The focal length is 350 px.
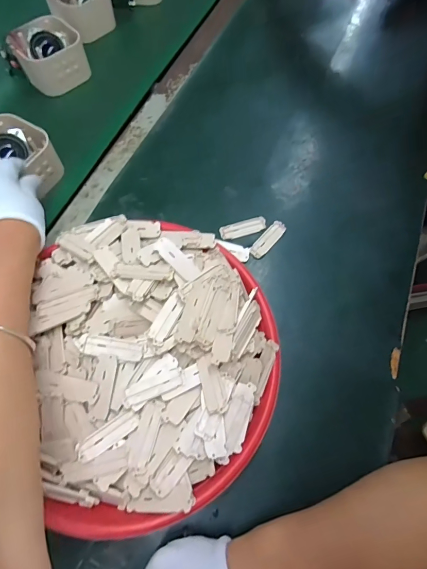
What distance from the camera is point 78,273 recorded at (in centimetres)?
35.9

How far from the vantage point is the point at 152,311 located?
1.142 ft

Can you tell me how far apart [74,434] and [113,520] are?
3.05 inches

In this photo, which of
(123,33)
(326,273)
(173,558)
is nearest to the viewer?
(173,558)

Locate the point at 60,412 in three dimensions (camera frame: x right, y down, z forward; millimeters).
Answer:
(-137, 114, 321)

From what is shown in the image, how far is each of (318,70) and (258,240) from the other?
34.7 centimetres

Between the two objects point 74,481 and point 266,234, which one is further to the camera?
point 266,234

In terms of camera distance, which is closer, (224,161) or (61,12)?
(224,161)

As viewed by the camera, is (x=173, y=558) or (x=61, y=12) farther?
(x=61, y=12)

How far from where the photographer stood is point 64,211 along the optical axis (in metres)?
0.445

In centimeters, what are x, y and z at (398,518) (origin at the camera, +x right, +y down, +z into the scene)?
(15.4, 19.3, 29.1)

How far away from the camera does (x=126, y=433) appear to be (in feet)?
1.080

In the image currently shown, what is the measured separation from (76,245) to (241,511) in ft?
1.012

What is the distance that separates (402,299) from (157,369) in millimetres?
292

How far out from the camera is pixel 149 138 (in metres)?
0.490

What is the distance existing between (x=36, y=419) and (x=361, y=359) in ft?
1.025

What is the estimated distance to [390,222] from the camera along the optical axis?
44.7 cm

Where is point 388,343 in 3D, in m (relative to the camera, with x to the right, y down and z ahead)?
(0.196, 0.066, 0.387)

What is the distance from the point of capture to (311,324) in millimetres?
396

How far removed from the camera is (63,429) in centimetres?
32.3

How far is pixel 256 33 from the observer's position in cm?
58.9

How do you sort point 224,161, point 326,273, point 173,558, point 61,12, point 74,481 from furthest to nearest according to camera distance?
point 61,12
point 224,161
point 326,273
point 74,481
point 173,558

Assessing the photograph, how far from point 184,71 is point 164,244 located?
356 millimetres
